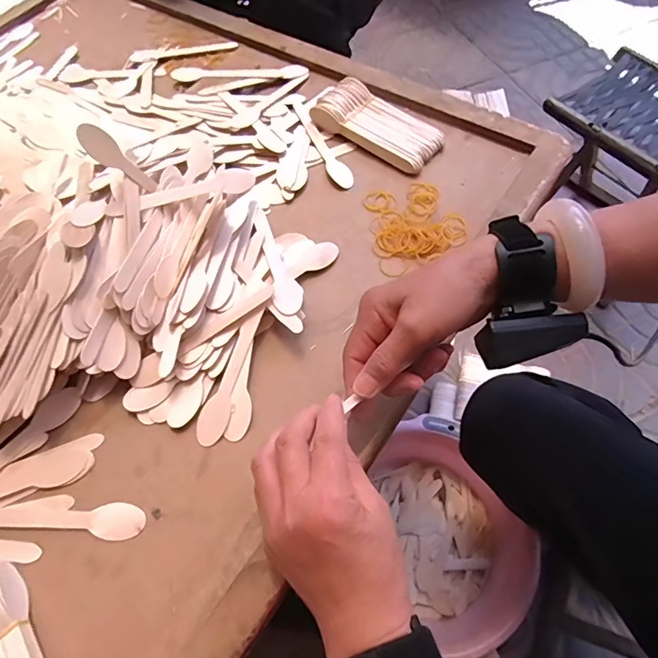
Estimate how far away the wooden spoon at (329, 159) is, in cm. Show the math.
Opposite edges: (292, 104), (352, 187)
Real span parallel to the image plane ≈ 12.8 cm
Span in pixels = √((352 - 292)² + (187 - 104)²) = 102 px
Focal length ≈ 450 px
Distance from the camera = focal length · real span / span in pixels = 450 · 12.8 / 102 = 56.5 cm
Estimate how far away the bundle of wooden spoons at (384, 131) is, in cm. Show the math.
Opposite edges: (323, 95), (429, 160)
Real span parallel to the image plane ≈ 15.4 cm
Span in pixels = √((429 - 323)² + (160 - 95)²) = 124 px
Distance from the camera = focal length · real span / span in pixels = 450 · 15.4 / 124 = 55.9 cm
